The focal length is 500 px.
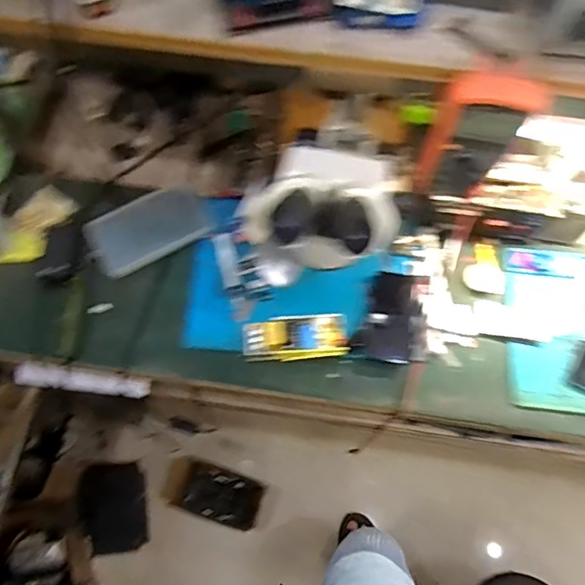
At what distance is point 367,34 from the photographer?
55.8cm

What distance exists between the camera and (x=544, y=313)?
2.447 feet

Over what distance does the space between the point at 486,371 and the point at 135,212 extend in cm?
59.7

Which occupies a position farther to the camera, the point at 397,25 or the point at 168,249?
the point at 168,249

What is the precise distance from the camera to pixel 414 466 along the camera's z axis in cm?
130.8

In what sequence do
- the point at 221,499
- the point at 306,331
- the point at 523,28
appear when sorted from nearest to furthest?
the point at 523,28 < the point at 306,331 < the point at 221,499

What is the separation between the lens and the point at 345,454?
1.265m

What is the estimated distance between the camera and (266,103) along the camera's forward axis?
2.965 ft

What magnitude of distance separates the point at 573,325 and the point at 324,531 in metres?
0.844

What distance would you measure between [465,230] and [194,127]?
48.6 cm

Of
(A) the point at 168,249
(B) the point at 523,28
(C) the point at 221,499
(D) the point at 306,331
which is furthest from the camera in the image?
(C) the point at 221,499

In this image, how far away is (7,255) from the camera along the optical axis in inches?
30.82

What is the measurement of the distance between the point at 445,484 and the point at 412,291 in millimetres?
804

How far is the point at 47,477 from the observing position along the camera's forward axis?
3.946 ft

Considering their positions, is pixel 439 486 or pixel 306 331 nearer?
pixel 306 331

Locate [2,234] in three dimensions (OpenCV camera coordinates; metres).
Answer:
(-0.434, -0.084, 0.769)

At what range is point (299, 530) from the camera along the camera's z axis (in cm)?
125.4

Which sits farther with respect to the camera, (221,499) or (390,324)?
(221,499)

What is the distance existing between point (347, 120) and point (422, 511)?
1.070 m

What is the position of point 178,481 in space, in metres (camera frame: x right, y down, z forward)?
(-0.276, 0.463, 1.189)

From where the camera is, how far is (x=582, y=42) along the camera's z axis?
50.6cm

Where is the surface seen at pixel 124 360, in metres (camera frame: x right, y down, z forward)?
(-0.248, 0.104, 0.741)

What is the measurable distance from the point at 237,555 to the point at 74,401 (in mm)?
564
